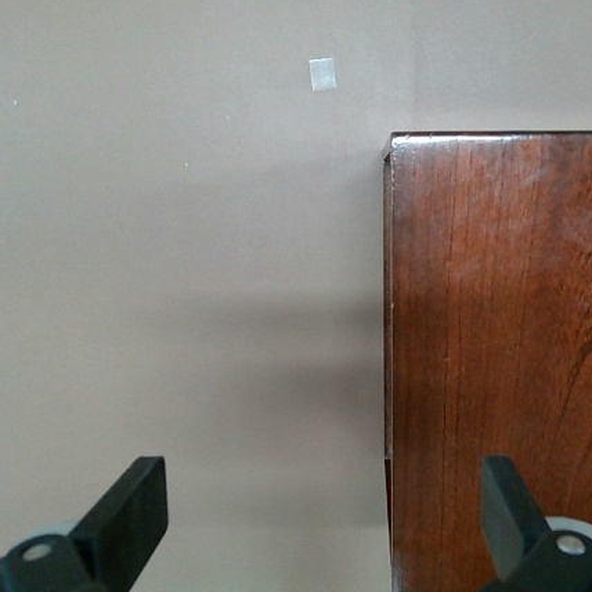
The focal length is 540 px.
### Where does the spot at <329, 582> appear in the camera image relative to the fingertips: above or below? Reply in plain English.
The spot at <329, 582> appears below the fingertips in the camera image.

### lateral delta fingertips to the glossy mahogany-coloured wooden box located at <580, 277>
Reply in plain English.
Looks like 157 mm right.

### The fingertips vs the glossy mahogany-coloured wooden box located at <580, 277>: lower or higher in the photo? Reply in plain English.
In the photo, the fingertips appear lower than the glossy mahogany-coloured wooden box located at <580, 277>.

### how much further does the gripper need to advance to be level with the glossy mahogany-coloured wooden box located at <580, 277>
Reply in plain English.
The glossy mahogany-coloured wooden box located at <580, 277> is 194 mm ahead.

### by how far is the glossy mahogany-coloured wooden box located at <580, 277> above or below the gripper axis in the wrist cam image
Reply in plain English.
Estimate: 38 mm up.

